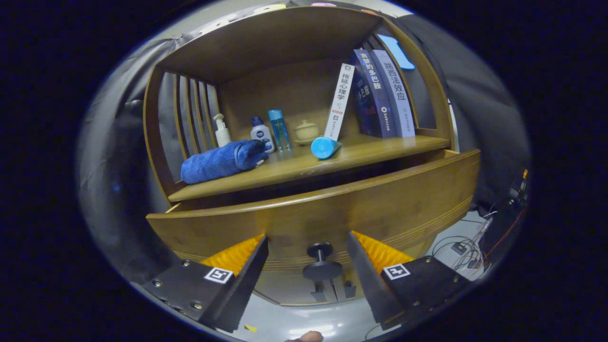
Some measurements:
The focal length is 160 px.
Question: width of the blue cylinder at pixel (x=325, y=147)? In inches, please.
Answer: 1.4

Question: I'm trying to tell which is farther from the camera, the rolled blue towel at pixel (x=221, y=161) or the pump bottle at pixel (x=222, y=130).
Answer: pump bottle

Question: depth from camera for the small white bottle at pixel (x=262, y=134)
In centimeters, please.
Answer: 43.7

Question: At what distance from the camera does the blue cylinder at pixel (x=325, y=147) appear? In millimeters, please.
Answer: 204

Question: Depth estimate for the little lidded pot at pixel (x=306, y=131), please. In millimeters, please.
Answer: 404

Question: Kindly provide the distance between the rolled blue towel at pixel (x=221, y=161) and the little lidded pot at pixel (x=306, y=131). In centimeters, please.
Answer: 24.7

